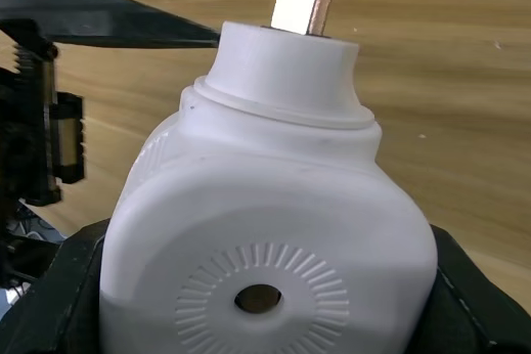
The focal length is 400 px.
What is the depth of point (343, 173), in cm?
6.3
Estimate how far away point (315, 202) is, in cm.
6.1
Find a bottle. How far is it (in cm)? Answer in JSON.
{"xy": [268, 262], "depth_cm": 6.5}
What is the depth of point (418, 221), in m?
0.065
